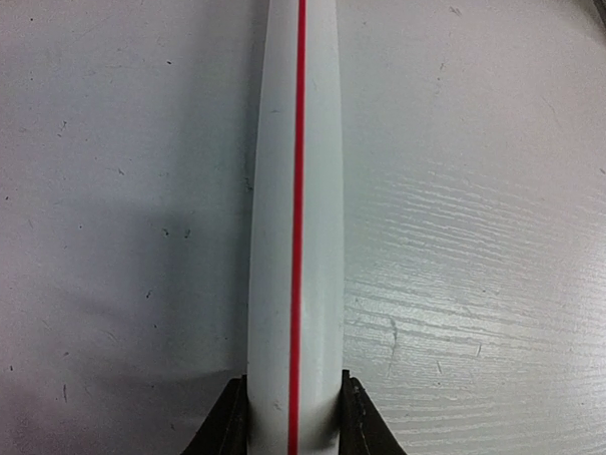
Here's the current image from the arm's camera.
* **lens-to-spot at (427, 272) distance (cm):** 10.7
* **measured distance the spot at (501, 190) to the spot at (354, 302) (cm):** 7.1
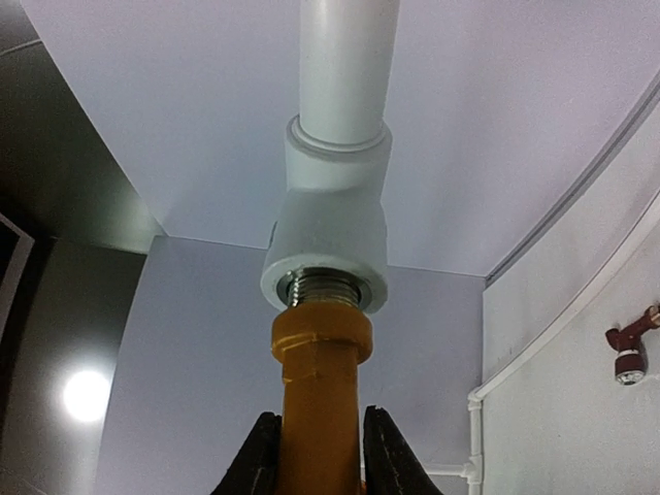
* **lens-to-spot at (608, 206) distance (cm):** 40.6
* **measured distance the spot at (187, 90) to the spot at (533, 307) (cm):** 74.1
